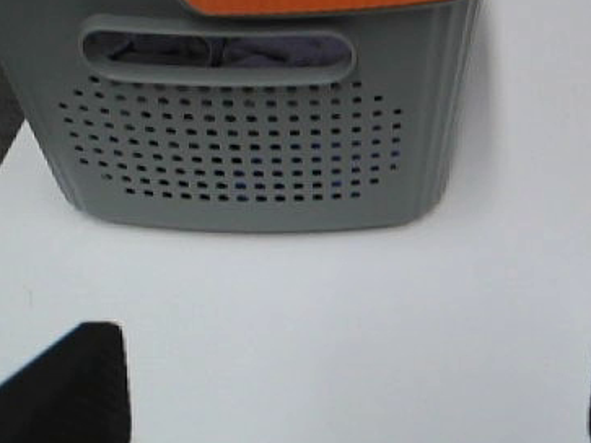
how far till the fingertips are even with the grey basket at 248,144
Measure in millimetres. No need to be exact.
=> 278 millimetres
Quick one: lateral offset from the jaws to the grey basket at 248,144? Measure in millimetres. No need to be exact.
=> left 51 millimetres
